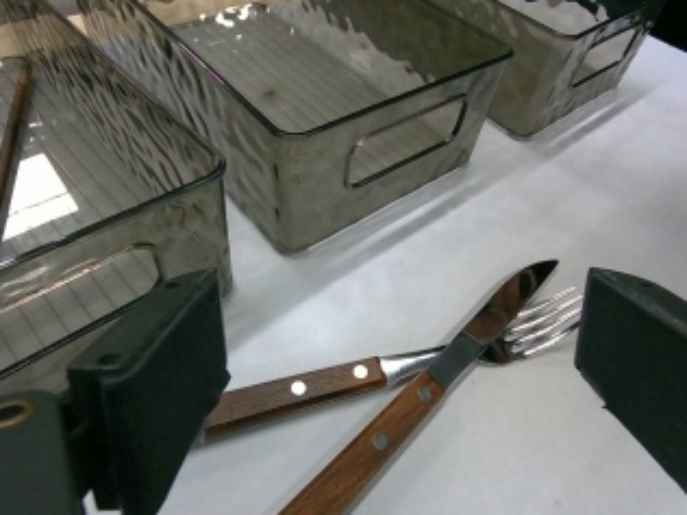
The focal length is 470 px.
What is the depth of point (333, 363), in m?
0.209
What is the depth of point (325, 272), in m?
0.240
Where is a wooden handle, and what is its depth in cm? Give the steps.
Location: (377, 440)
Opposite edges: (349, 443), (377, 471)
Size in the image = √((377 − 349)² + (471 − 443)²) = 40 px
Physical size ≈ 1.4 cm
Depth = focal length × physical size ÷ size in the image = 470 × 1.4 ÷ 40 = 16.4 cm
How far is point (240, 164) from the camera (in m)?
0.229
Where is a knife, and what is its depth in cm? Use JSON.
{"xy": [325, 498], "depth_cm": 16.6}
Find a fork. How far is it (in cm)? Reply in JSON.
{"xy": [261, 403], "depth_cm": 18.5}
